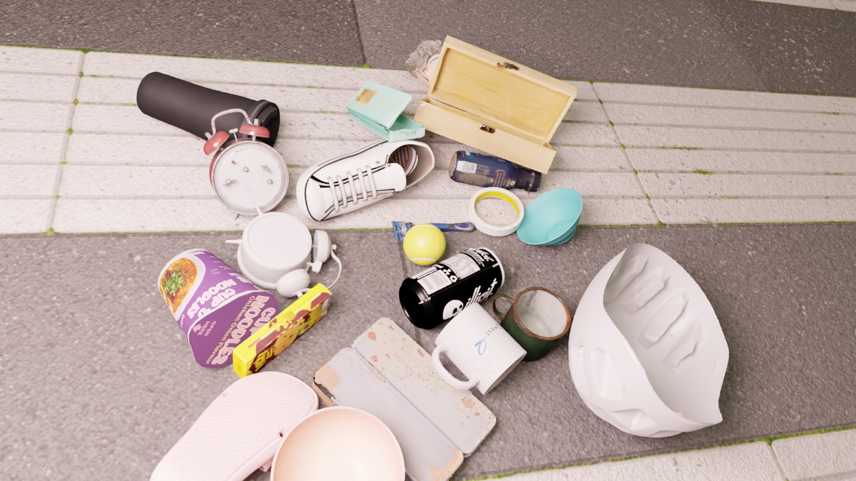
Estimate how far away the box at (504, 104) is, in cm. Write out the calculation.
Edge pixels: (418, 75), (556, 130)
Physical size ≈ 26.7 cm
Size in the image = sqrt((556 - 418)^2 + (130 - 75)^2) = 149 px
Focal length ≈ 610 px
Distance from the camera = focal length * physical size / size in the image = 610 * 26.7 / 149 = 109.3 cm
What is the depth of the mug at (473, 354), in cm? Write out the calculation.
Edge pixels: (445, 325), (501, 381)
Physical size ≈ 10.8 cm
Size in the image = sqrt((501 - 445)^2 + (381 - 325)^2) = 79 px
Distance from the camera = focal length * physical size / size in the image = 610 * 10.8 / 79 = 83.4 cm
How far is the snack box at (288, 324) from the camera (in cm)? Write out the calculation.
Edge pixels: (233, 370), (330, 292)
Physical size ≈ 16.4 cm
Size in the image = sqrt((330 - 233)^2 + (370 - 292)^2) = 124 px
Distance from the camera = focal length * physical size / size in the image = 610 * 16.4 / 124 = 80.7 cm
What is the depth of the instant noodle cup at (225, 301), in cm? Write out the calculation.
Edge pixels: (166, 264), (247, 338)
Physical size ≈ 14.1 cm
Size in the image = sqrt((247 - 166)^2 + (338 - 264)^2) = 110 px
Distance from the camera = focal length * physical size / size in the image = 610 * 14.1 / 110 = 78.2 cm
